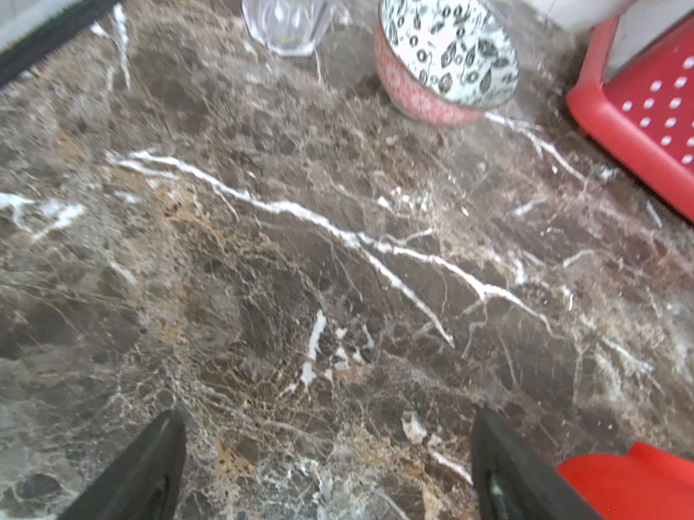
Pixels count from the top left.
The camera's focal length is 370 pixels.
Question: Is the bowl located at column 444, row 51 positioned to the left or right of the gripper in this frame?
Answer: right

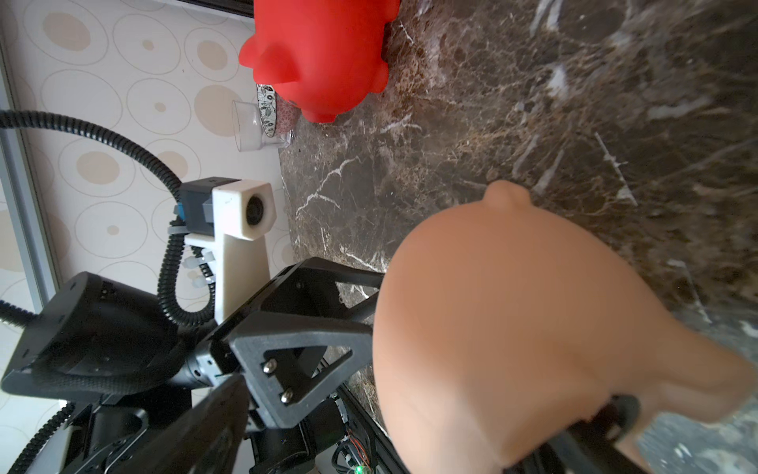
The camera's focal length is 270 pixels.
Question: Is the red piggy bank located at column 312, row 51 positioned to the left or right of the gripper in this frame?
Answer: left

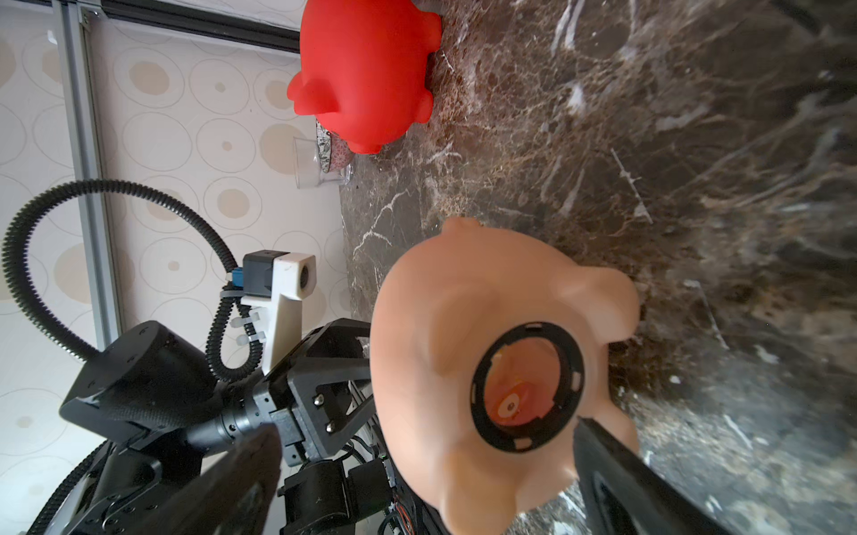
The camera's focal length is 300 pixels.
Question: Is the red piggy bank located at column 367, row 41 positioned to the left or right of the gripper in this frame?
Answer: left

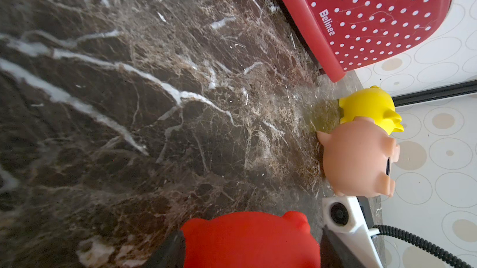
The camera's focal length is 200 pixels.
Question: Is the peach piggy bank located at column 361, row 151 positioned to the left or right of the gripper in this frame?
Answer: right

